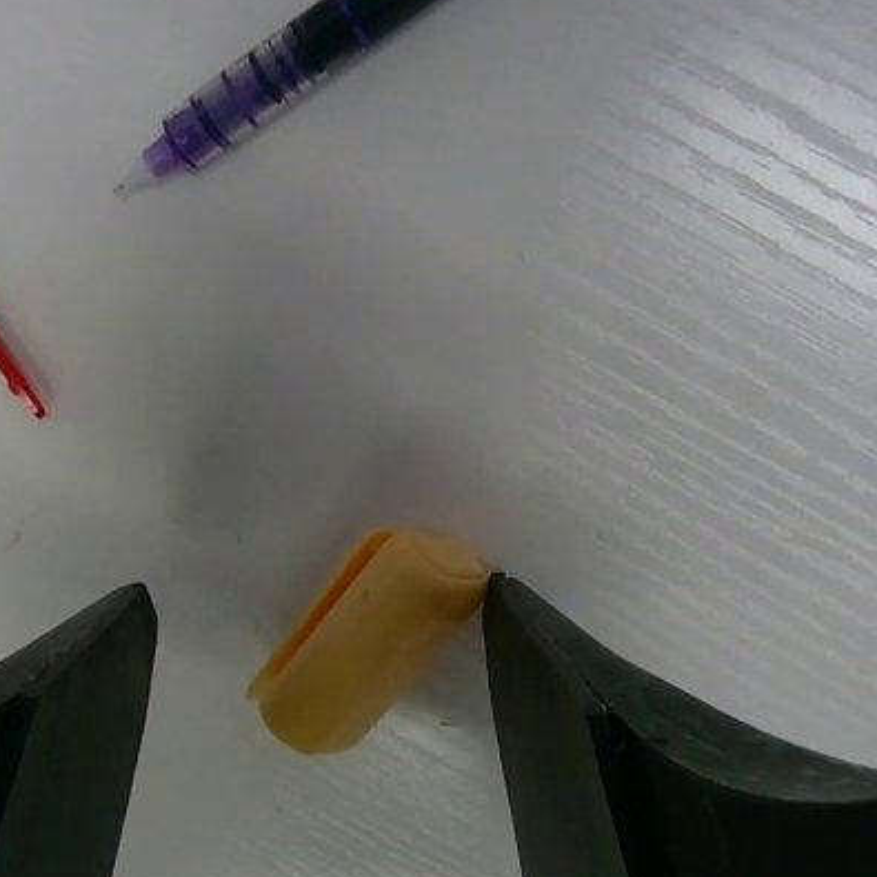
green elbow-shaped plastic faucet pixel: Green elbow-shaped plastic faucet not found.
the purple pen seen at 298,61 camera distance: 5 in.
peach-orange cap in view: Yes.
